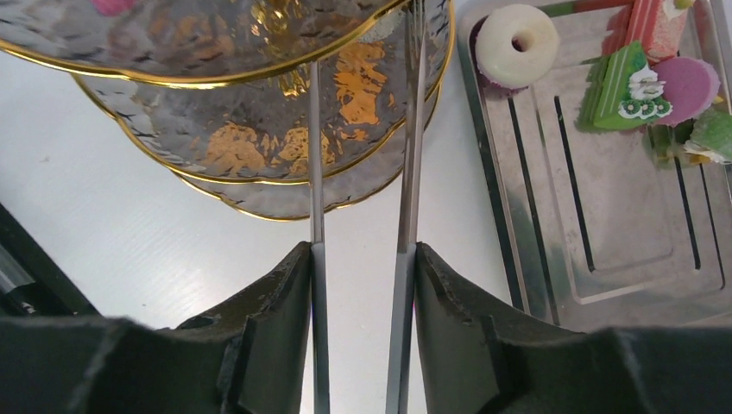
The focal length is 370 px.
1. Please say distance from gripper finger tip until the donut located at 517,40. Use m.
0.263
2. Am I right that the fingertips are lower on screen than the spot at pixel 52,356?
no
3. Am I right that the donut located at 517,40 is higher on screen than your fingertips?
yes
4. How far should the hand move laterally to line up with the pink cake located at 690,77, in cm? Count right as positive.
26.8
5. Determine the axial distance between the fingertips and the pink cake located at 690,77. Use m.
0.194
